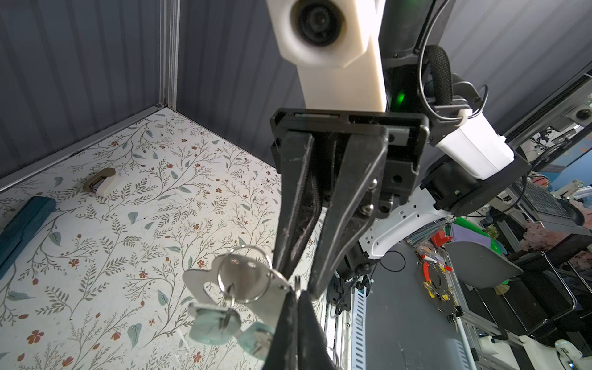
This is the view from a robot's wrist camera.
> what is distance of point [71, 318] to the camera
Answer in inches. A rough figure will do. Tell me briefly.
The range from the camera to point [71, 318] is 13 in.
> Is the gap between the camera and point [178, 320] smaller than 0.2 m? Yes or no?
No.
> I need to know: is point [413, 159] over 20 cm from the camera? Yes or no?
No.
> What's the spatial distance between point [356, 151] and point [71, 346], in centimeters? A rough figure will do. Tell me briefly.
distance from point [356, 151] to point [71, 346] is roughly 50 cm
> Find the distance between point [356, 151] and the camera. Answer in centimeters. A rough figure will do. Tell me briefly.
Seen from the camera, point [356, 151] lies at a depth of 12 cm.
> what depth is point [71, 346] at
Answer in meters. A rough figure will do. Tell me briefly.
Point [71, 346] appears at a camera distance of 0.32 m.
